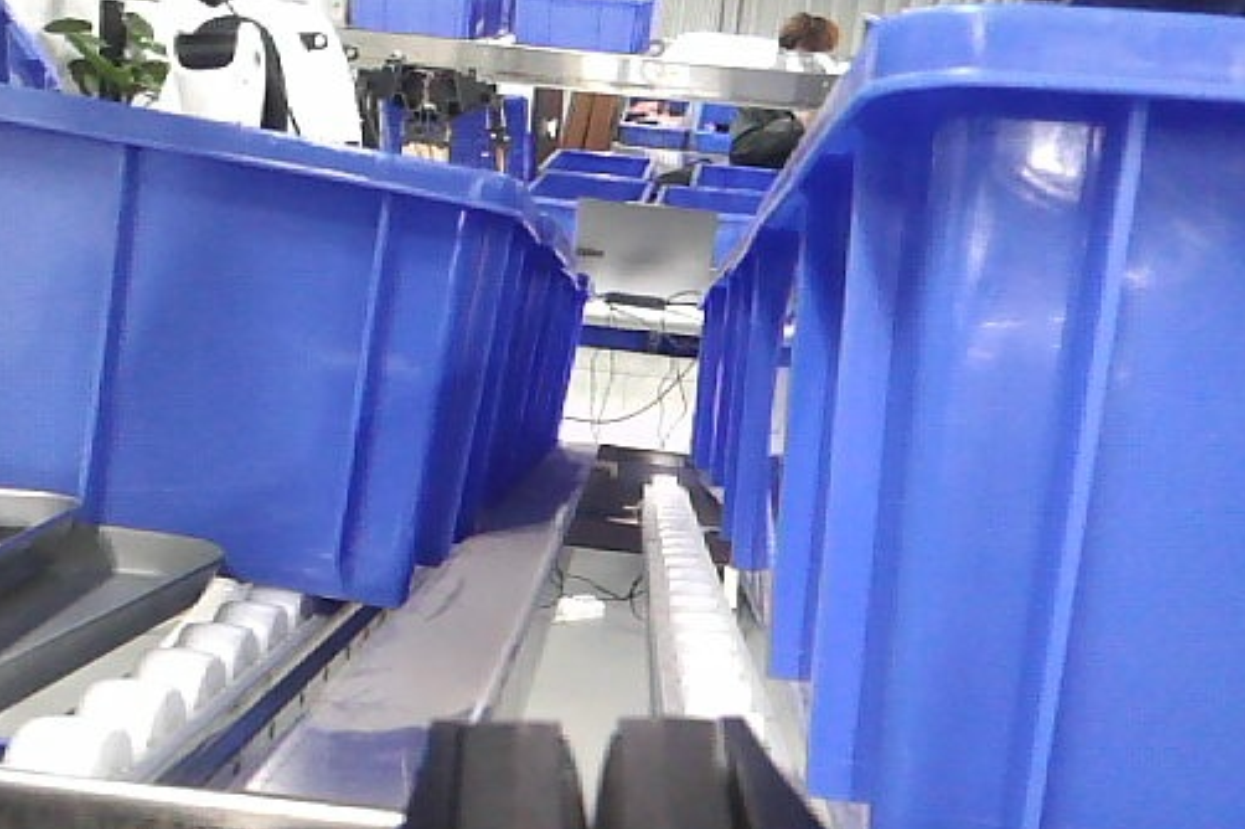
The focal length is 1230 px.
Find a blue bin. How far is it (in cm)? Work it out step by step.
Pixel: (226, 346)
Edge pixels: (112, 522), (184, 121)
Span in the image = √((184 - 112)² + (522 - 121)²) = 407 px
True span ≈ 15.7 cm
Depth = focal length · true span / span in the image = 1230 · 15.7 / 407 = 47.4 cm
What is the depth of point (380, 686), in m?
0.309
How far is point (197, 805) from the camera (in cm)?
21.0
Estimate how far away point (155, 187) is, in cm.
45.7
